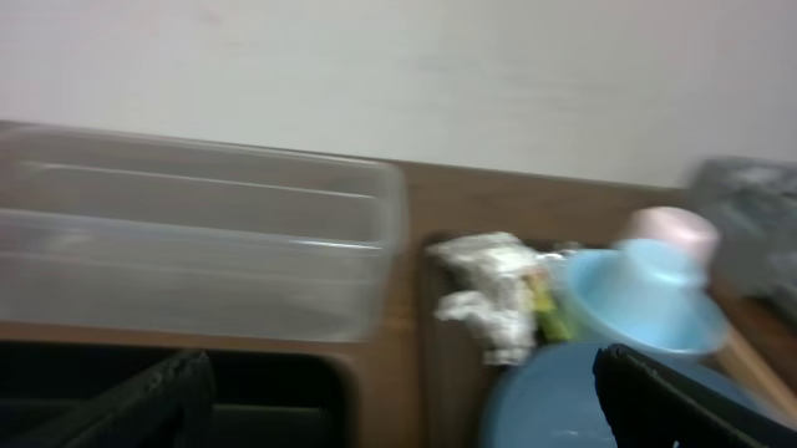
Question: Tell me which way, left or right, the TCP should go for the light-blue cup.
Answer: Right, I think.

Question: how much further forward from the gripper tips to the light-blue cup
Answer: Approx. 16.8 centimeters.

